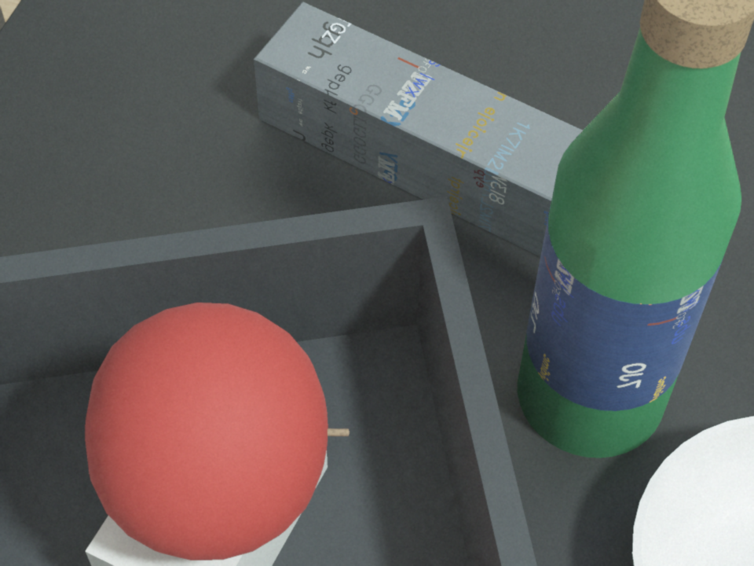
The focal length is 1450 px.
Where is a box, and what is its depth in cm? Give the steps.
Pixel: (413, 123)
Endpoints: (386, 181), (439, 64)
Apparent span = √((439 − 386)² + (181 − 64)²) = 128 px
Actual span ≈ 5.6 cm
Distance = focal length × actual span ÷ apparent span = 1450 × 5.6 ÷ 128 = 63.4 cm
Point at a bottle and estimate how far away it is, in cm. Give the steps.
Pixel: (636, 235)
Endpoints: (551, 205), (729, 240)
Apparent span = √((729 − 551)² + (240 − 205)²) = 181 px
Actual span ≈ 5.8 cm
Distance = focal length × actual span ÷ apparent span = 1450 × 5.8 ÷ 181 = 46.5 cm
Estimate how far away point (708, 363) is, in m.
0.59
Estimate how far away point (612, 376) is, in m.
0.52
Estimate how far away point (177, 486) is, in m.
0.43
